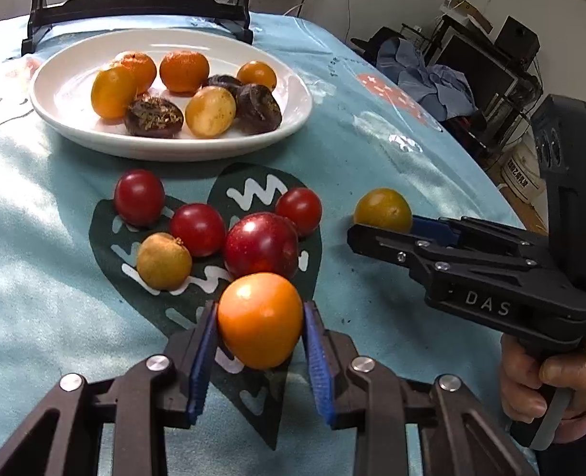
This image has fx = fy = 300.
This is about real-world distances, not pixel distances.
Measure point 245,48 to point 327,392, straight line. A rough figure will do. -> Around 36 cm.
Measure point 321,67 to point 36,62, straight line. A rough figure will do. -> Around 40 cm.
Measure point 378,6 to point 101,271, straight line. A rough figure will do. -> Around 156 cm.
